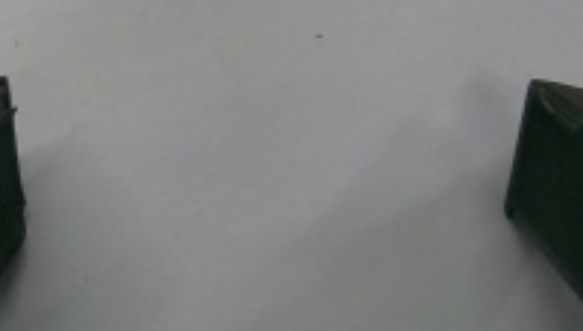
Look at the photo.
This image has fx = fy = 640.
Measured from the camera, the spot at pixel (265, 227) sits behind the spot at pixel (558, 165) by 0.9 inches.
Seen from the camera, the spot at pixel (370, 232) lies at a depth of 4.1 inches.
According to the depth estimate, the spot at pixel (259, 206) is 4.1 inches from the camera.
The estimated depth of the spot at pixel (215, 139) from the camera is 4.2 inches.
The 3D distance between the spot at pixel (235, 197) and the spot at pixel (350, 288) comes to 0.9 inches.
